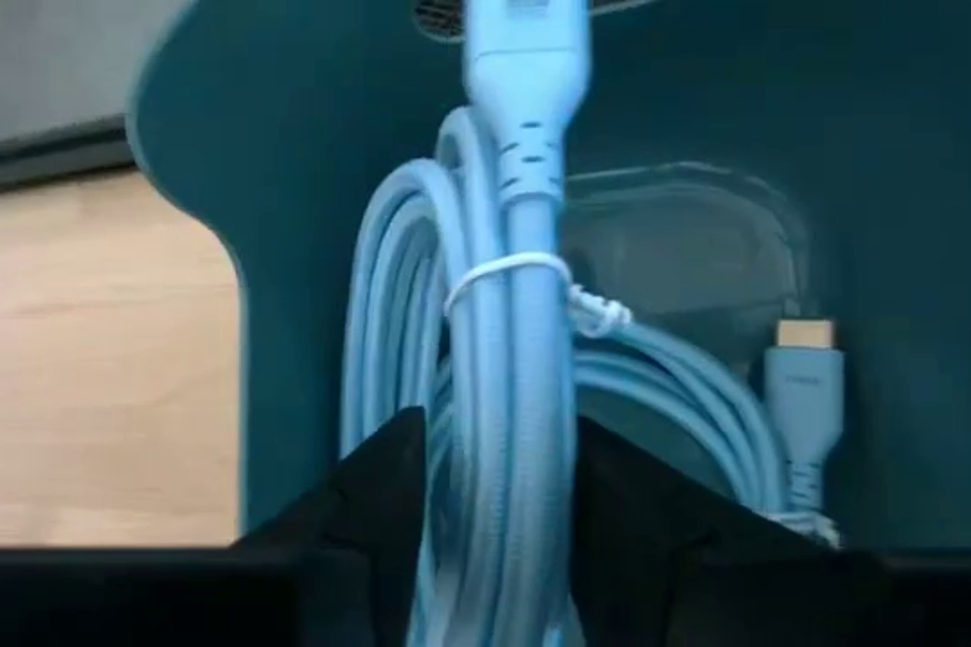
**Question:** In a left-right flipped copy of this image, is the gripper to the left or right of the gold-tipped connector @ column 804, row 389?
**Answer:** Right.

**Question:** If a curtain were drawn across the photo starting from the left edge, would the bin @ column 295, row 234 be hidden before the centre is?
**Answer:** Yes.

